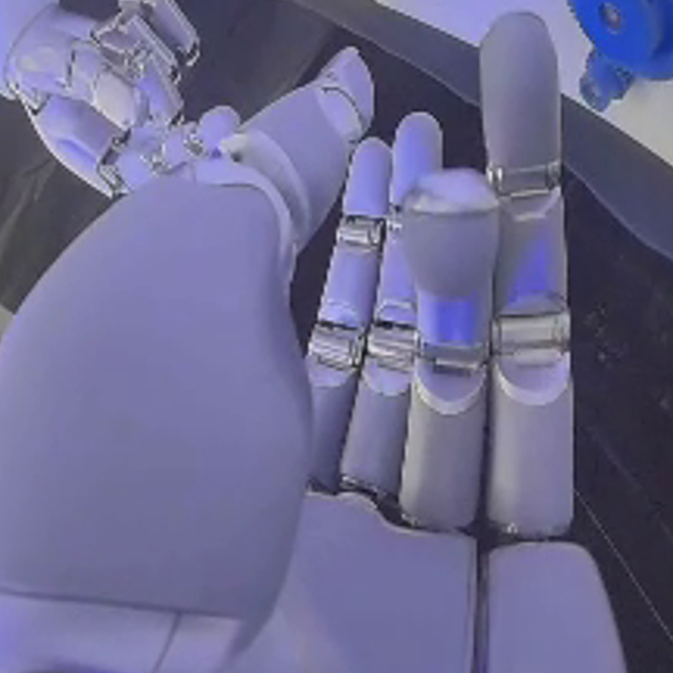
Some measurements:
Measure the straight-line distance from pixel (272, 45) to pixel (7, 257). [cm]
Just about 100.0 centimeters.
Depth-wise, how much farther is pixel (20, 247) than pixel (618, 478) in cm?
Just about 53.8 centimeters.
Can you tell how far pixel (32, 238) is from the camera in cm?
Somewhere near 108.1 centimeters.
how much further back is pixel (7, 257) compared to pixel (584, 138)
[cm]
by 83.8 centimeters
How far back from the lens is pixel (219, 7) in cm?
Close to 97.8 centimeters.
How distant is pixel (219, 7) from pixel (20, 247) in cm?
Straight line: 86.7 centimeters.
